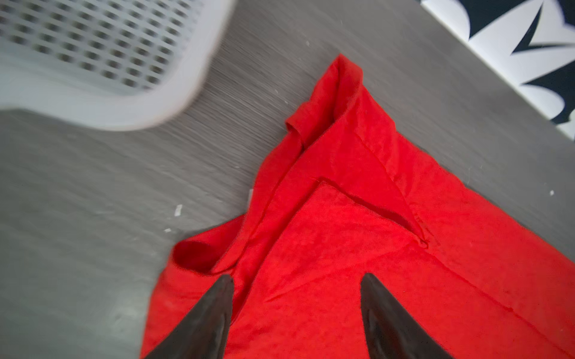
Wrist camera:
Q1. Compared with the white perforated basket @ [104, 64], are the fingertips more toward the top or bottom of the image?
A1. bottom

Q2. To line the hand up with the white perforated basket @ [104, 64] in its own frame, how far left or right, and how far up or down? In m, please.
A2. left: 0.159 and up: 0.088

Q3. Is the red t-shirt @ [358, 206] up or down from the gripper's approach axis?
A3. down

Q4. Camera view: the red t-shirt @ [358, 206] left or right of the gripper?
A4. right

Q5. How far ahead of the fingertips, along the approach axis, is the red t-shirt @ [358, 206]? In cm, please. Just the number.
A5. 11.9

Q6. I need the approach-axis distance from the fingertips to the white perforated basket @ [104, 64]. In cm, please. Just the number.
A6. 13.2

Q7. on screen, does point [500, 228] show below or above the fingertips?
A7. above

